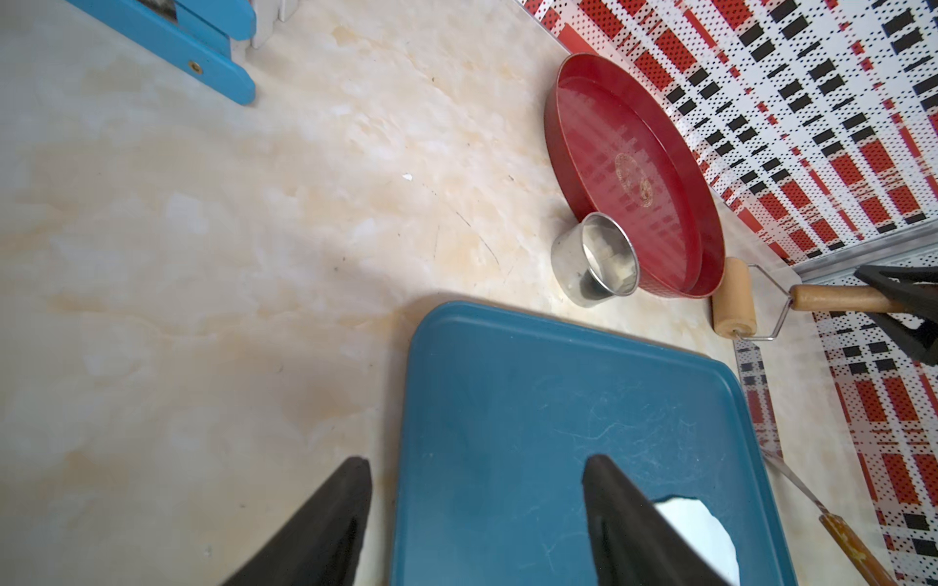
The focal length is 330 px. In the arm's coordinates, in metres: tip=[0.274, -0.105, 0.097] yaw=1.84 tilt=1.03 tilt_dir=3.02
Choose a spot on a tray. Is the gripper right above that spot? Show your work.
Tray: at (508, 381)
Going straight down, the gripper lands at: (381, 468)
Gap right in the picture ~ 0.076 m
Gap up in the picture ~ 0.045 m
Picture right, in the arm's axes = (cos(yaw), sin(yaw)) = (cos(1.84), sin(1.84)) = (-0.266, 0.964)
Picture up, in the arm's axes = (-sin(yaw), cos(yaw)) = (-0.964, -0.266)
Move = gap right * picture right + gap up * picture up = 0.076 * (-0.266, 0.964) + 0.045 * (-0.964, -0.266) = (-0.064, 0.061) m
New position = tip + move = (0.274, -0.105) + (-0.064, 0.061) = (0.210, -0.044) m
Distance to move = sqrt((-0.064)**2 + 0.061**2) = 0.088 m
Lined up (within 0.02 m)? 0.088 >= 0.02, so no
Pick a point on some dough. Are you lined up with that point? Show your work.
Dough: at (702, 538)
Going straight down, the gripper lands at: (381, 468)
Gap right in the picture ~ 0.261 m
Gap up in the picture ~ -0.050 m
Picture right, in the arm's axes = (cos(yaw), sin(yaw)) = (cos(1.84), sin(1.84)) = (-0.266, 0.964)
Picture up, in the arm's axes = (-sin(yaw), cos(yaw)) = (-0.964, -0.266)
Move = gap right * picture right + gap up * picture up = 0.261 * (-0.266, 0.964) + (-0.050) * (-0.964, -0.266) = (-0.021, 0.265) m
New position = tip + move = (0.274, -0.105) + (-0.021, 0.265) = (0.253, 0.160) m
Distance to move = sqrt((-0.021)**2 + 0.265**2) = 0.266 m
Lined up (within 0.02 m)? 0.266 >= 0.02, so no
